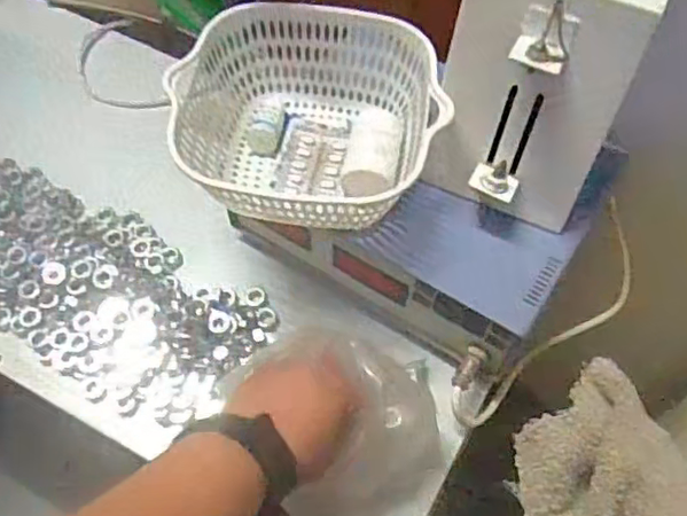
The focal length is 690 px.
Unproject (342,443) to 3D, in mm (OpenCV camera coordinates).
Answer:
(-1, 111, 409)

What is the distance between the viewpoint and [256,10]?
0.494 m

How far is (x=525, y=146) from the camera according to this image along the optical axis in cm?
46.0

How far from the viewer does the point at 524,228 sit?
484mm

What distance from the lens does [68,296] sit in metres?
0.545

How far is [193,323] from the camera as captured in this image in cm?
52.6

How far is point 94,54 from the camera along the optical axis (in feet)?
2.293

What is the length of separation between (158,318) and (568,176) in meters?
0.313

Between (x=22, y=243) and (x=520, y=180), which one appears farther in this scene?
(x=22, y=243)

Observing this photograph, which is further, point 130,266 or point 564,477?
point 130,266

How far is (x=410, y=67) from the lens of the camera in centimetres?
50.7

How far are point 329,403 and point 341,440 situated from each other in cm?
2.5

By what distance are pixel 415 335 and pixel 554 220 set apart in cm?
13.7

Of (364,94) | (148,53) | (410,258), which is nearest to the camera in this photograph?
(410,258)

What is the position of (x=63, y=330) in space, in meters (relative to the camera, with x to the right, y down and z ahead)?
(-0.215, 0.056, 0.537)

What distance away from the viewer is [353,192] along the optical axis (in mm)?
475

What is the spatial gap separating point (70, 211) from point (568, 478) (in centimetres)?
47.2

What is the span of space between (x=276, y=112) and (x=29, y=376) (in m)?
0.280

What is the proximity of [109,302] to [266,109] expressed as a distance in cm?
19.0

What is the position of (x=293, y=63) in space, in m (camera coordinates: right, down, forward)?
(-0.037, -0.143, 0.517)

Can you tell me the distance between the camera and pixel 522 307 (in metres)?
0.457

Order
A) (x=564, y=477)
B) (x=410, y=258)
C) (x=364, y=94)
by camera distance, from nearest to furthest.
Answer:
(x=564, y=477)
(x=410, y=258)
(x=364, y=94)

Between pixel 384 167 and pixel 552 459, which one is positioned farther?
pixel 384 167
